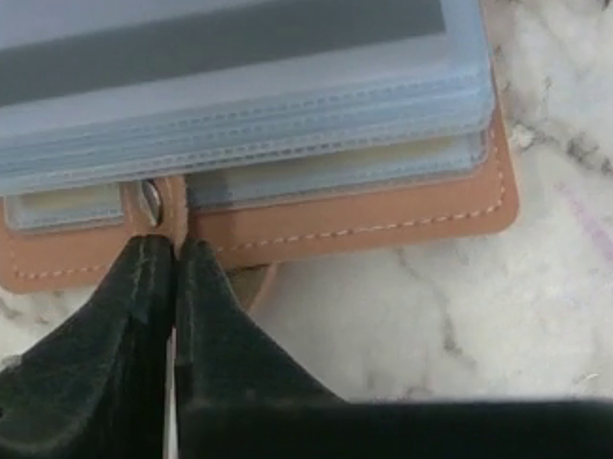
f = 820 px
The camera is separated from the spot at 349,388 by 7.0in.
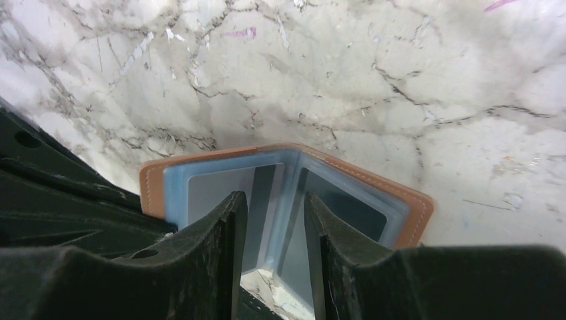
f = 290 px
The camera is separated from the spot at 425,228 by 5.5in.
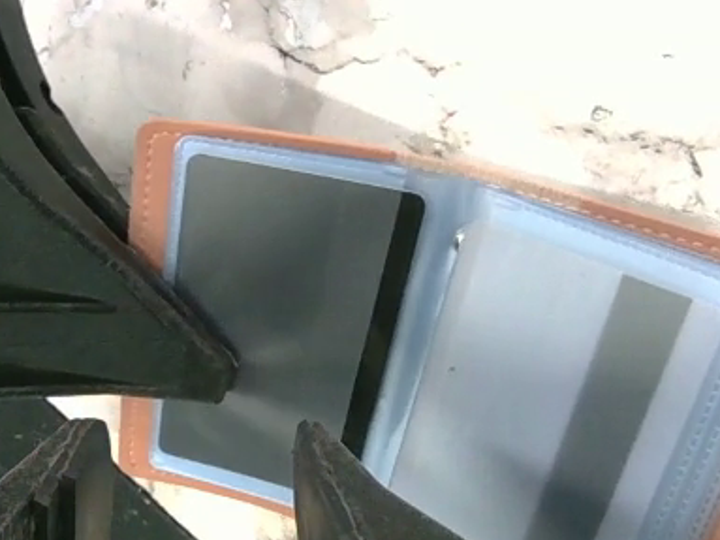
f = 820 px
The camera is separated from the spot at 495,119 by 7.4in.
